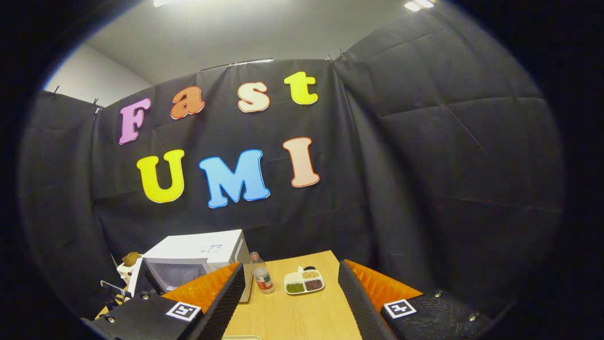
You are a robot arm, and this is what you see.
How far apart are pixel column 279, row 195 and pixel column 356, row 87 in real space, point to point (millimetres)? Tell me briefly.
Straight line: 809 mm.

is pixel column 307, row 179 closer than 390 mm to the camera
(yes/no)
No.

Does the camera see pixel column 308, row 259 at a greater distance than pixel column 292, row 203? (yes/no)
No.

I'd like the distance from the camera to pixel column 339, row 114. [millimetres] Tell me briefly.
Approximately 1037 mm.

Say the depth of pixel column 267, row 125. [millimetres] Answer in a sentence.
The camera is 969 mm from pixel column 267, row 125.

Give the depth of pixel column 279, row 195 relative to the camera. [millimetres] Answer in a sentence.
That's 944 mm.

